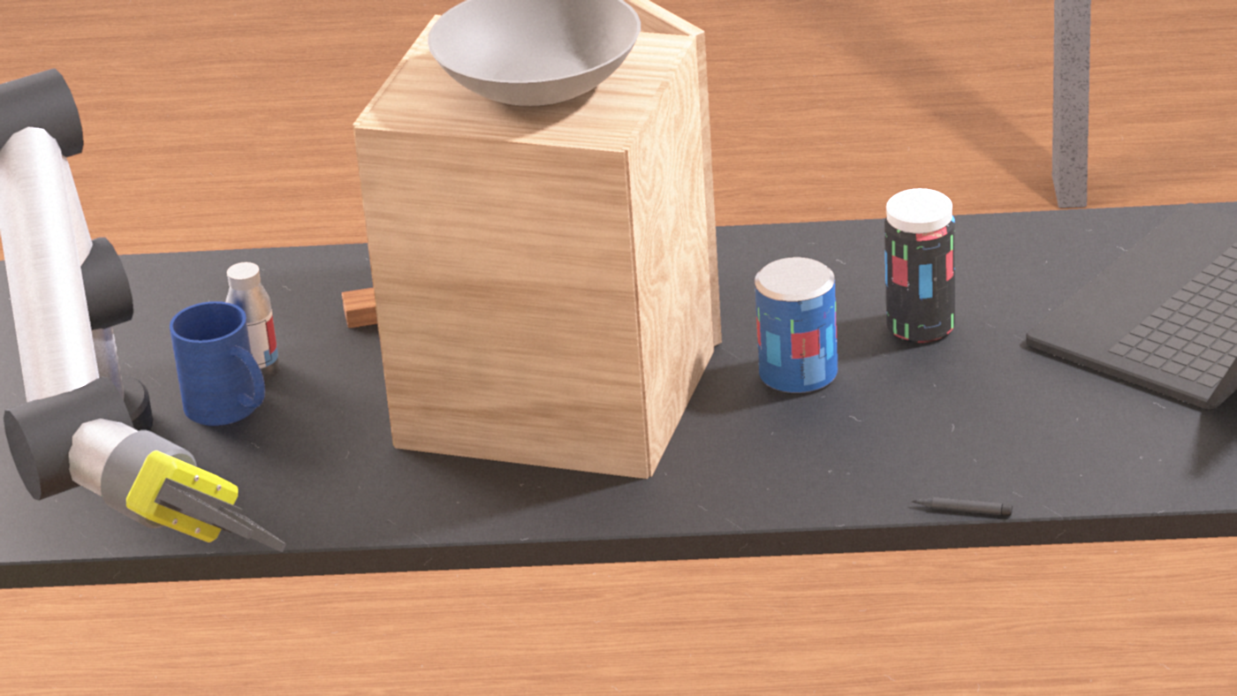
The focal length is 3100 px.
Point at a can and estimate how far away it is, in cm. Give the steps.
Location: (796, 325)
Endpoints: (793, 258), (798, 393)
Span in pixels = sqrt((798 - 793)^2 + (393 - 258)^2) = 135 px
Actual span: about 12.6 cm
Depth = focal length * actual span / span in pixels = 3100 * 12.6 / 135 = 289.3 cm
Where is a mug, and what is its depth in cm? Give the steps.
Location: (216, 363)
Endpoints: (207, 302), (228, 423)
Span in pixels = sqrt((228 - 207)^2 + (423 - 302)^2) = 123 px
Actual span: about 11.7 cm
Depth = focal length * actual span / span in pixels = 3100 * 11.7 / 123 = 294.9 cm
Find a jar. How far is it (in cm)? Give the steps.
Location: (920, 266)
Endpoints: (919, 189), (919, 342)
Span in pixels = 342 - 189 = 153 px
Actual span: about 14.7 cm
Depth = focal length * actual span / span in pixels = 3100 * 14.7 / 153 = 297.8 cm
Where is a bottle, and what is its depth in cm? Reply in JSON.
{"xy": [255, 315], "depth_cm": 294.5}
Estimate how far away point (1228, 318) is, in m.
2.944
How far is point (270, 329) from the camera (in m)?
2.966
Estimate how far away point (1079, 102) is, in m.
4.876
